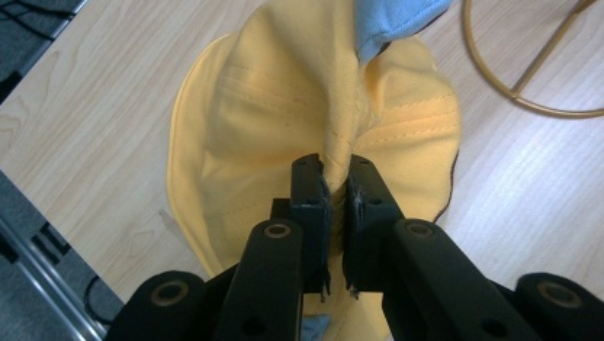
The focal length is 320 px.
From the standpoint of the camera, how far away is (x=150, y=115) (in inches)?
11.01

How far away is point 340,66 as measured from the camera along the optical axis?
9.7 centimetres

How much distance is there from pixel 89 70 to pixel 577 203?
1.386ft

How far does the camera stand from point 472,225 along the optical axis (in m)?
0.241

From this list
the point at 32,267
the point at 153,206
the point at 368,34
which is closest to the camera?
the point at 368,34

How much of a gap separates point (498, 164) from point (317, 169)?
0.203m

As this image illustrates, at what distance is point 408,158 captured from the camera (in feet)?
0.480

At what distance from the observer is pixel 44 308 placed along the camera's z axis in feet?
3.099

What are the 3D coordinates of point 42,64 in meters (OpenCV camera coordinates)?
(-0.246, -0.101, 0.296)

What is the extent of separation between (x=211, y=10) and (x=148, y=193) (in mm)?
171

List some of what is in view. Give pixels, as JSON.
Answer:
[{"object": "yellow cap", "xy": [283, 99]}]

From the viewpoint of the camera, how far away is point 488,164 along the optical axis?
24.2cm

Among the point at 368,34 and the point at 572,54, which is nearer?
the point at 368,34

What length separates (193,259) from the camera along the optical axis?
0.873ft

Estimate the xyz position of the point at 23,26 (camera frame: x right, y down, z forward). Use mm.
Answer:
(-895, -463, 1006)

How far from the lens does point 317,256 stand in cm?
8.3

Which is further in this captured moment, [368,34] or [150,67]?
[150,67]

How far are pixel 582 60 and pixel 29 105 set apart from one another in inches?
18.69
